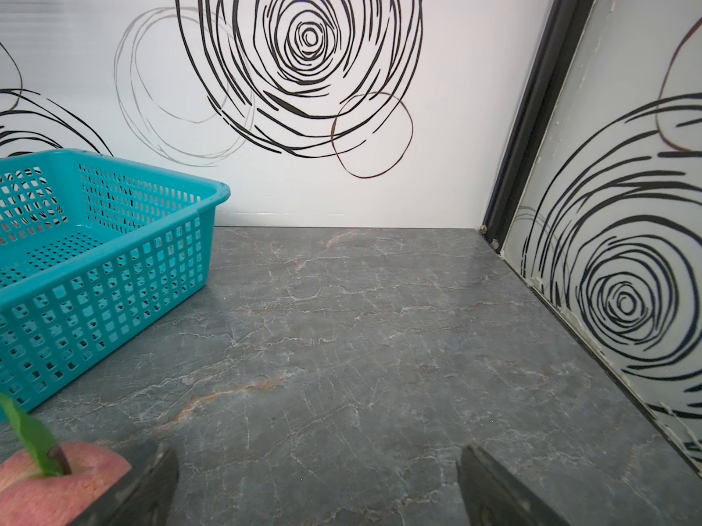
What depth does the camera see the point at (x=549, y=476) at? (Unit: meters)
0.204m
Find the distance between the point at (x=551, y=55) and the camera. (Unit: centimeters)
40.0cm
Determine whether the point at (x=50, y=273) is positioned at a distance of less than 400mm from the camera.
yes
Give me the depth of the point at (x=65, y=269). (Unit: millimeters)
162mm
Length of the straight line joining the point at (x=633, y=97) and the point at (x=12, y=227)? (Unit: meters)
0.746m
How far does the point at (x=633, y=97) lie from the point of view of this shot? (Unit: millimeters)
328mm
